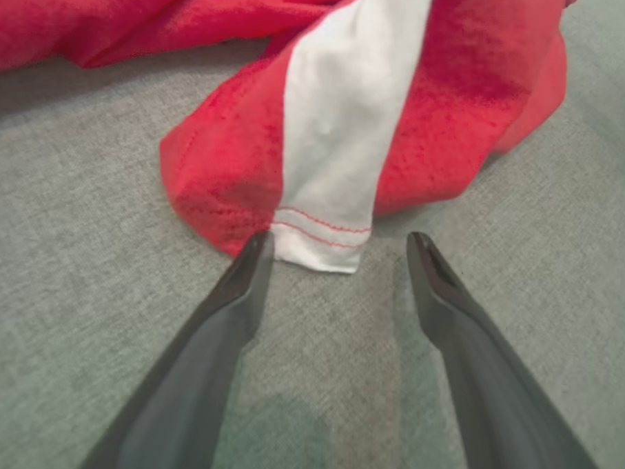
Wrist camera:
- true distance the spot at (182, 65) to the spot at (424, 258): 0.109 metres
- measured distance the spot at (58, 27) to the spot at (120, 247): 0.060 metres
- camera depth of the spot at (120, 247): 0.093 metres
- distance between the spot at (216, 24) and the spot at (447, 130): 0.083 metres
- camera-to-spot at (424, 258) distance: 0.091 metres
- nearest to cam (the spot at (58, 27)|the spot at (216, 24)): the spot at (58, 27)
